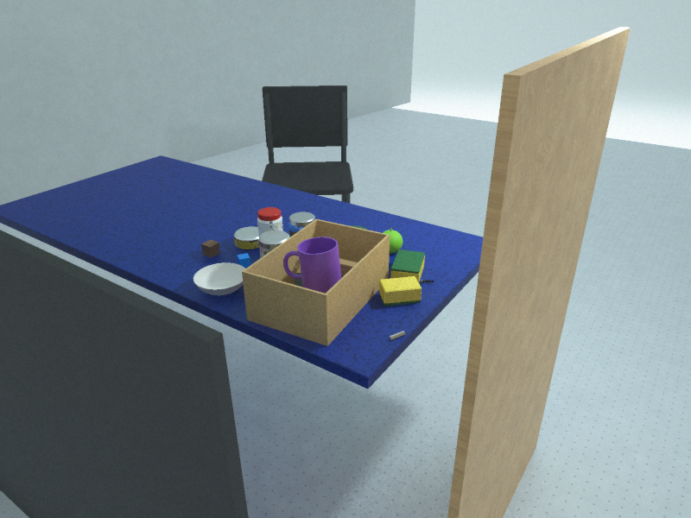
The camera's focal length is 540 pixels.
* **camera depth of the mug at pixel (317, 265):** 108.2 cm.
* **more distant: the bowl at pixel (219, 278) or the surface at (155, 305):** The bowl at pixel (219, 278).
* **the block at pixel (211, 249) distance from viewpoint:** 140.5 cm.
* **nearest to cam (the surface at (105, 342)|the sponge at pixel (400, 291)):** The surface at (105, 342).
* **depth reading for the surface at (297, 320):** 108.8 cm.
* **distance camera to the surface at (305, 218):** 138.8 cm.
* **the surface at (167, 201) distance from viewpoint:** 176.6 cm.
* **distance camera to the surface at (19, 339):** 95.1 cm.
